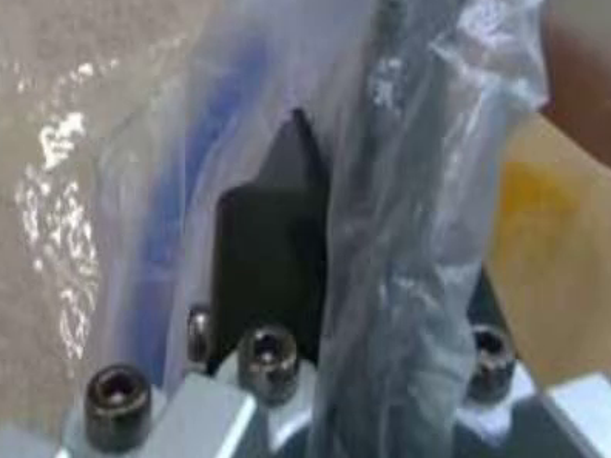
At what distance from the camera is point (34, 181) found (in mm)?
480

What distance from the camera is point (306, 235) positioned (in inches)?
4.41

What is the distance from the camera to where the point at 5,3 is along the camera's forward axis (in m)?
0.497

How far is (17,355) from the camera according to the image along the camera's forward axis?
1.484ft

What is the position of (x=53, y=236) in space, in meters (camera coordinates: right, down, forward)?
(-0.163, 0.003, 0.479)

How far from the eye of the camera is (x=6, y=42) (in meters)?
0.492

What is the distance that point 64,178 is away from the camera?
1.608 ft

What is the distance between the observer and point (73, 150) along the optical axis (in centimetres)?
49.8

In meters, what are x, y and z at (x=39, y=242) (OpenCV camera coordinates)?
(-0.171, 0.006, 0.473)

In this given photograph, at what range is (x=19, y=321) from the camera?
1.499 feet

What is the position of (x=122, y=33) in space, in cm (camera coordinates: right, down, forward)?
(-13.3, -10.7, 53.5)

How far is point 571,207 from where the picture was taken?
0.169 m
